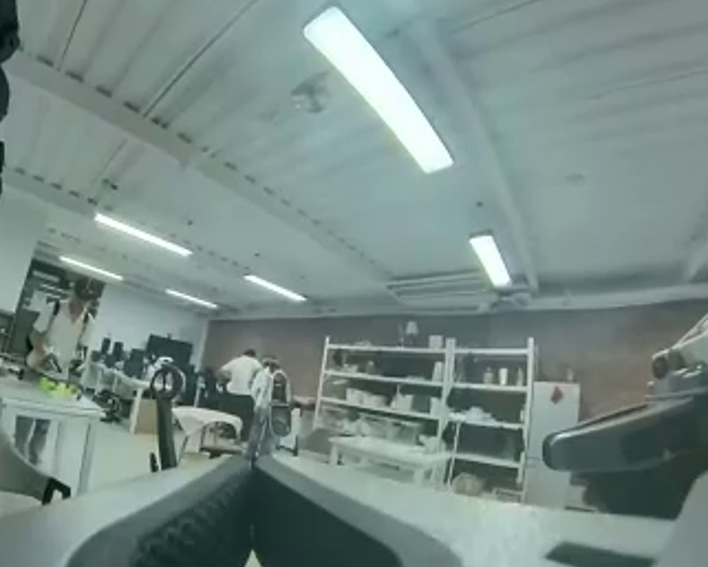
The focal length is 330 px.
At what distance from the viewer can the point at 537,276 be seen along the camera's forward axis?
14.740 ft

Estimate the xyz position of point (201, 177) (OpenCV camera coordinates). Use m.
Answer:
(-1.240, -0.927, 2.541)

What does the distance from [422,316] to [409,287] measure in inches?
21.86

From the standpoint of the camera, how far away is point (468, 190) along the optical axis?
2.904 metres

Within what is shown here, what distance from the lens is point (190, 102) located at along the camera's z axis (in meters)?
1.964

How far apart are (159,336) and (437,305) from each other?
4406 mm

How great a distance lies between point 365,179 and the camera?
2.868 metres

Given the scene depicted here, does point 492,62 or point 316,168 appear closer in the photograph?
point 492,62

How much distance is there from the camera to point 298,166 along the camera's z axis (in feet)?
8.900

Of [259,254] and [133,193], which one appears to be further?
[259,254]

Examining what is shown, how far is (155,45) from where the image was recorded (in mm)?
1492

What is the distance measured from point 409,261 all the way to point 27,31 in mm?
4454

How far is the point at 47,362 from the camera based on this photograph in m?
1.653

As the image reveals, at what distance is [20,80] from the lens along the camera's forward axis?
1.263 metres

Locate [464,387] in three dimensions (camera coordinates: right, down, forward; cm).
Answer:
(140.5, 125.7, 417.7)

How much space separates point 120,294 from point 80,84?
3.678m

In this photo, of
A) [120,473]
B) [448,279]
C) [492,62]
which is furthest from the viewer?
[448,279]

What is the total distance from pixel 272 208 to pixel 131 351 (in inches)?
132.51

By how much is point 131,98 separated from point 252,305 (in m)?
4.008

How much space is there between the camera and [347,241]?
4.052 meters

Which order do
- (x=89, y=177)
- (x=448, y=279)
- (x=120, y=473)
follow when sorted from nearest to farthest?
1. (x=120, y=473)
2. (x=89, y=177)
3. (x=448, y=279)

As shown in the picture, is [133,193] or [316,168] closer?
[316,168]

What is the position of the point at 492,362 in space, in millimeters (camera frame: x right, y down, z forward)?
(1766, 963, 4230)
